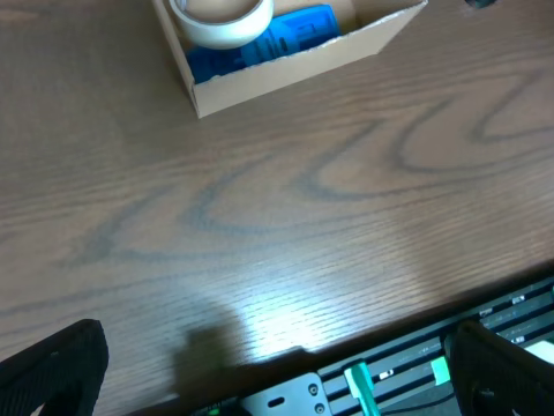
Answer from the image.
**For this image, determine the depth of pixel [60, 50]. Answer in millimeters. A rough figure will do.**
337

**Judge whether pixel [364, 268] lies more than 200 millimeters away from the camera.**
yes

**Work out how far pixel [162, 322] is from the camera's viewpoint. Answer in millimeters. A rough figure will do.**
348

**400 millimeters: is pixel [55, 287] farther than that from the camera?**
no

**From this vantage point, how far off is pixel [10, 232]? Answer in millimeters. A rough figure will do.**
330

**From where this photo was taken, how far away is pixel [424, 161]? Answer in millimeters. A rough figure will do.**
386

